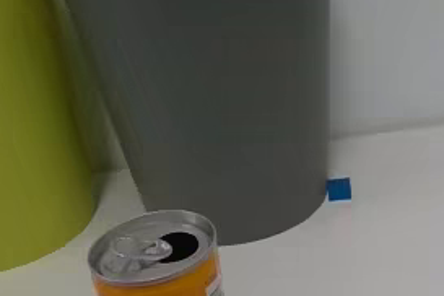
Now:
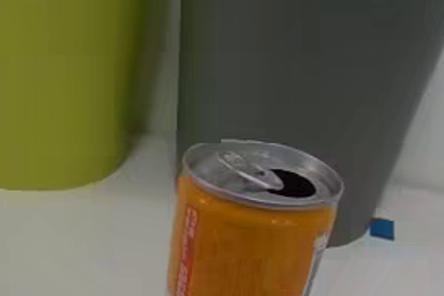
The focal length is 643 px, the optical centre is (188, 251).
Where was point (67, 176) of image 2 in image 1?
[48, 239]
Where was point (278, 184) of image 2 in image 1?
[168, 250]
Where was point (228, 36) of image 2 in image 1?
[132, 86]
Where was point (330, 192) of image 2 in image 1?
[209, 240]
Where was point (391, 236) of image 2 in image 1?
[348, 195]
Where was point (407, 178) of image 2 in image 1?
[355, 127]
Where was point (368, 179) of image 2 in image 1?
[303, 158]
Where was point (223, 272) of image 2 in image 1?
out of view
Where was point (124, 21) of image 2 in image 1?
[47, 94]
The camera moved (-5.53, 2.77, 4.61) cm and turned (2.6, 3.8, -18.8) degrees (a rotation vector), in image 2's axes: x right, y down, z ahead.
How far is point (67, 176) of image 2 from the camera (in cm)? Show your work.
In image 1: (48, 239)
Lens distortion: small
With the camera's turn undone = (48, 239) rotated by (-2.6, -3.8, 18.8) degrees = (10, 216)
Shift in x = 10 - 67 = -57 px
Pixels from centre = 10 - 188 = -178 px
Depth = (focal length * move right - pixels from centre * move ahead) / shift = (643 * (-5.53) - (-178) * 4.61) / (-57) = (-3555.79 - (-820.58)) / (-57) = -2735.21 / (-57) = 48.0 cm
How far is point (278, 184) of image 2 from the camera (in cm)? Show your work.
In image 1: (168, 250)
Lens distortion: small
With the camera's turn undone = (168, 250) rotated by (-2.6, -3.8, 18.8) degrees = (123, 265)
Shift in x = 123 - 278 = -155 px
Pixels from centre = 123 - 188 = -65 px
Depth = (focal length * move right - pixels from centre * move ahead) / shift = (643 * (-5.53) - (-65) * 4.61) / (-155) = (-3555.79 - (-299.65)) / (-155) = -3256.14 / (-155) = 21.0 cm
